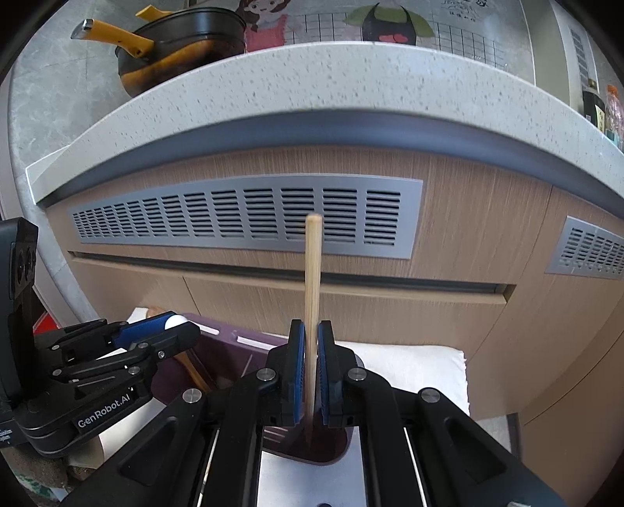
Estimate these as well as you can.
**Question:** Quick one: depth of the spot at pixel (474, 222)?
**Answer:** 7.4 in

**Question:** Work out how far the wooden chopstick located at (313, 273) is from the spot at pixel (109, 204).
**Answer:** 13.6 in

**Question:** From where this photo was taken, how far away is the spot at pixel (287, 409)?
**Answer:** 2.8 in

